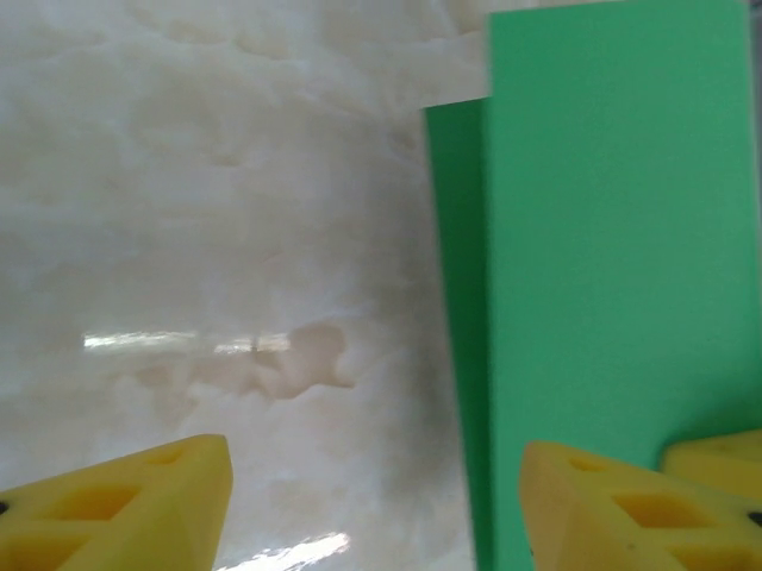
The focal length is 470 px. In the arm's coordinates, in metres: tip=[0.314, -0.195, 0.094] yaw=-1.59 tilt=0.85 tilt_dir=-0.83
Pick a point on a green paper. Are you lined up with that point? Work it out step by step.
Green paper: pixel (623, 199)
Where the gripper would land if it went straight down: (221, 408)
Error right in the picture ≈ 0.062 m
Error up in the picture ≈ 0.060 m
Picture right, in the arm's axes = (cos(yaw), sin(yaw)) = (cos(-1.59), sin(-1.59)) = (-0.019, -1.000)
Picture up, in the arm's axes = (-sin(yaw), cos(yaw)) = (1.000, -0.019)
Move = error right · picture right + error up · picture up = 0.062 · (-0.019, -1.000) + 0.060 · (1.000, -0.019) = (0.059, -0.063) m
New position = tip + move = (0.314, -0.195) + (0.059, -0.063) = (0.373, -0.258) m
Distance to move = √(0.059² + (-0.063)²) = 0.086 m
Lined up (within 0.02 m)? 0.086 ≥ 0.02, so no
